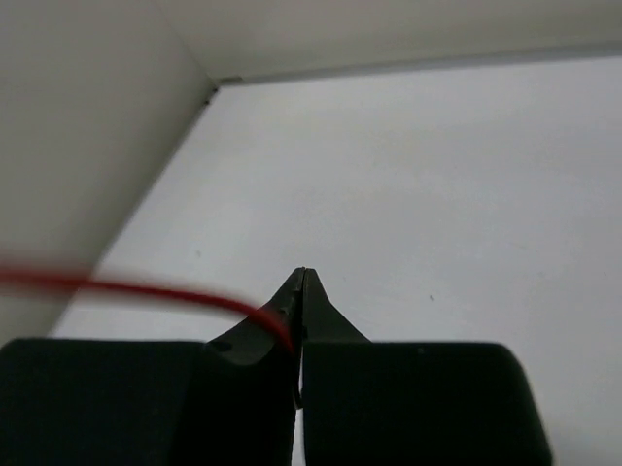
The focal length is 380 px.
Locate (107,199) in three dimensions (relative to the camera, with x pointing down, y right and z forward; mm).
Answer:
(-44, -303, 540)

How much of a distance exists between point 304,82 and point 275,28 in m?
0.078

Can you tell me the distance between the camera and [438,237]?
0.322 meters

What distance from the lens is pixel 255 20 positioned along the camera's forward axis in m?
0.511

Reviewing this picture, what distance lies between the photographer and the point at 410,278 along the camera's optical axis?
313 millimetres

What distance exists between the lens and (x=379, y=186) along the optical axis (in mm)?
377

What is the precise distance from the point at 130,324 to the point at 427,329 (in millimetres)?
313

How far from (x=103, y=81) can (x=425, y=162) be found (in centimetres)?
44.2

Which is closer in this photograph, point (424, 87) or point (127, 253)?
point (424, 87)

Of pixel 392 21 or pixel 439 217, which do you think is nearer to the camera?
pixel 439 217

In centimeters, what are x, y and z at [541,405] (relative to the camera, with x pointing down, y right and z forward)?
(10.8, 13.7, 23.3)

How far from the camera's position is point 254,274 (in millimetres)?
380

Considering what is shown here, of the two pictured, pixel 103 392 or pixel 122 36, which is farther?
pixel 122 36

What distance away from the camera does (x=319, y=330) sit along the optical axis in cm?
8.7

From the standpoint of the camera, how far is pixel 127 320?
41.6 cm

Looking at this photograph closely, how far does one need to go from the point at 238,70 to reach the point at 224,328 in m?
0.431

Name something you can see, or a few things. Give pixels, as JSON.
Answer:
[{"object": "cable", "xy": [175, 290]}]

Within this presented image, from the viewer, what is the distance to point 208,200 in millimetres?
473
